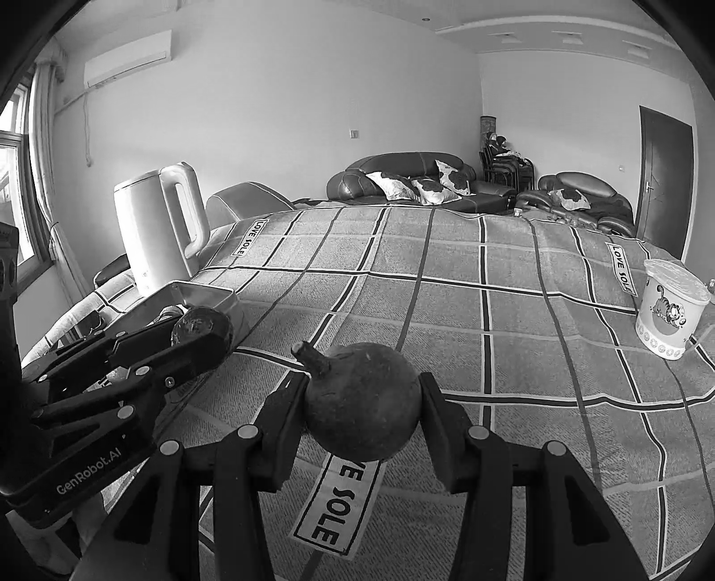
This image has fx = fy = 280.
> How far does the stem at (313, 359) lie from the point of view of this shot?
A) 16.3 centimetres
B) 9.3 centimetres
B
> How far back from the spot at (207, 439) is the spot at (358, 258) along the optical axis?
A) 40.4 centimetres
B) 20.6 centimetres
B
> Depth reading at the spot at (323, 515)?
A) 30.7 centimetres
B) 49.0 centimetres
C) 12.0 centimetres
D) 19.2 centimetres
C
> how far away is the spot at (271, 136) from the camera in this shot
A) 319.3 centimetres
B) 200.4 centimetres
B
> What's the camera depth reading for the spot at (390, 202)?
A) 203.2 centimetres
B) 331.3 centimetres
A
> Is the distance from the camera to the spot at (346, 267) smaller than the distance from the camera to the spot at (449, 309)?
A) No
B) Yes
A
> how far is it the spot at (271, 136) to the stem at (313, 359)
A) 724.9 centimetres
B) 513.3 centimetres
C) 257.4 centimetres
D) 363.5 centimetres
C
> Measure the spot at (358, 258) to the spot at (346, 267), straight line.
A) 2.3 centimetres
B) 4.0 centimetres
A
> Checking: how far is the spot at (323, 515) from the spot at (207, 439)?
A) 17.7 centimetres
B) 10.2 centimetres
B
